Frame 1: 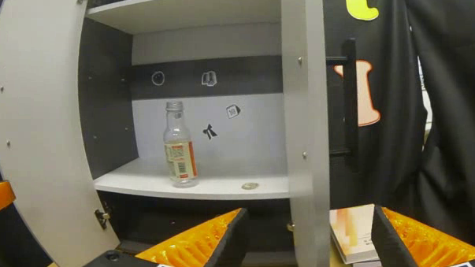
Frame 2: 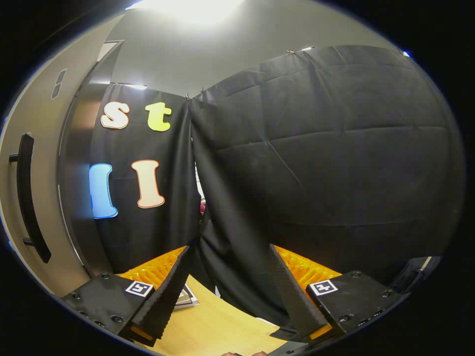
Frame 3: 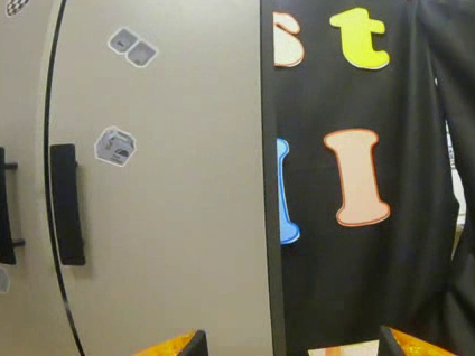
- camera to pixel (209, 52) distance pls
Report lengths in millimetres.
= 374
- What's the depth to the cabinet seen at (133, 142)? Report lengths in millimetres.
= 361
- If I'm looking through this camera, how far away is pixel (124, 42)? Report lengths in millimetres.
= 357
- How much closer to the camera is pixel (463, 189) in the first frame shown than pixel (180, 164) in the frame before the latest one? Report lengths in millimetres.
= 368
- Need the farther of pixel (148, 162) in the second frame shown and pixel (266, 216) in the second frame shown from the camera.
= pixel (148, 162) in the second frame shown
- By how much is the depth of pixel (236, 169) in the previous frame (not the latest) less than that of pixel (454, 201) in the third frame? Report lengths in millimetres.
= 245
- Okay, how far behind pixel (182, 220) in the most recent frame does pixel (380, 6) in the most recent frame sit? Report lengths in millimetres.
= 737
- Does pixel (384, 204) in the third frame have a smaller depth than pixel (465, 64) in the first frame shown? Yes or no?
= no
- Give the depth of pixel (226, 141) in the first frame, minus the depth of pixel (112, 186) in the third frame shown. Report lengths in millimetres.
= 403
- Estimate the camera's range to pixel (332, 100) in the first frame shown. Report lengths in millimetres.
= 945
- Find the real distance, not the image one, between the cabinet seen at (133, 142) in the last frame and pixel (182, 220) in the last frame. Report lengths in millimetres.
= 106
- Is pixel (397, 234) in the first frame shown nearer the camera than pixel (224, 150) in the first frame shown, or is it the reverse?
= pixel (397, 234) in the first frame shown
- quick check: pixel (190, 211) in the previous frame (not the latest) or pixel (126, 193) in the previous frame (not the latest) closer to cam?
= pixel (126, 193) in the previous frame (not the latest)
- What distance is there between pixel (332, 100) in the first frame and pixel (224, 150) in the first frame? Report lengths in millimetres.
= 505
